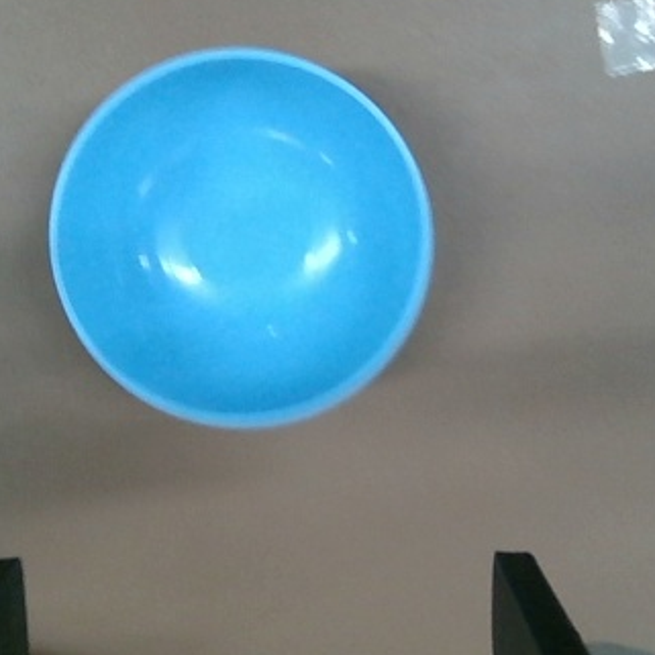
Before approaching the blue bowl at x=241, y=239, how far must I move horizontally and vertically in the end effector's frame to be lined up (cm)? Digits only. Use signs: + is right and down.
-1.9, -6.1

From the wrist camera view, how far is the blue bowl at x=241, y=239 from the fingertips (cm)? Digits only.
18.2

